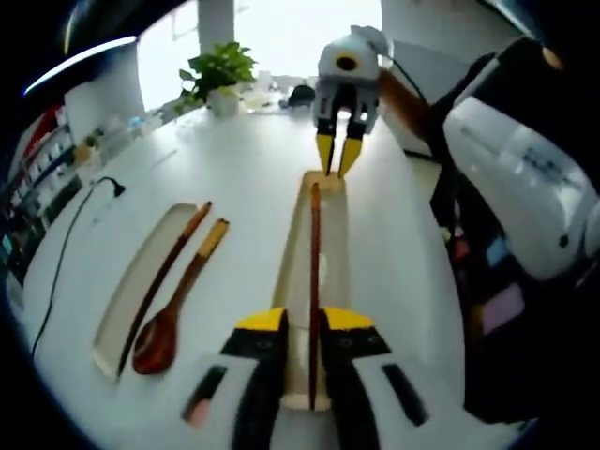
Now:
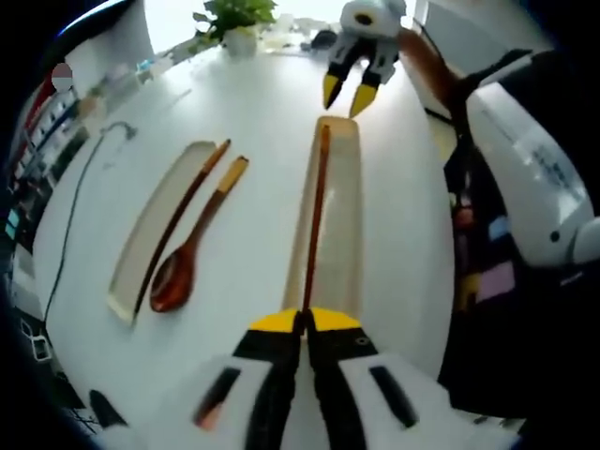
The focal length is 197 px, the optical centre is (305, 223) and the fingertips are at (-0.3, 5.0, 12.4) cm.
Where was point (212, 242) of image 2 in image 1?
[193, 306]
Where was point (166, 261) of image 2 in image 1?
[148, 323]
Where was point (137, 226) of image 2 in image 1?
[120, 287]
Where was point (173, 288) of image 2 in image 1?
[155, 351]
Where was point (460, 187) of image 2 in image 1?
[450, 218]
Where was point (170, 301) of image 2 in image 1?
[151, 365]
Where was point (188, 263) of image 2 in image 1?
[170, 327]
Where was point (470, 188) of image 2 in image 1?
[460, 217]
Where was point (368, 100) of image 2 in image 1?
[355, 155]
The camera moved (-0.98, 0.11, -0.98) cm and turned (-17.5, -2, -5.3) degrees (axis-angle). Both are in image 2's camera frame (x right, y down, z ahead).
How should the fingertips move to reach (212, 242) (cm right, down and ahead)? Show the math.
Match in image 1: (193, 306)
Lens distortion: too large to triangulate
Depth ≈ 16.7 cm
Right of the camera ≈ -8.7 cm
Down from the camera ≈ 1.7 cm
From the fingertips = (right, down, depth) - fingertips = (-8.7, 1.7, 16.7) - (-0.3, 5.0, 12.4) = (-8.4, -3.3, 4.3) cm
Between the fingers? no
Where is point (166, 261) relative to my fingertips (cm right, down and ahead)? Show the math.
Match in image 1: (148, 323)
Lens distortion: too large to triangulate
Depth ≈ 14.2 cm
Right of the camera ≈ -12.5 cm
Down from the camera ≈ 3.4 cm
From the fingertips = (right, down, depth) - fingertips = (-12.5, 3.4, 14.2) - (-0.3, 5.0, 12.4) = (-12.2, -1.6, 1.8) cm
Between the fingers? no
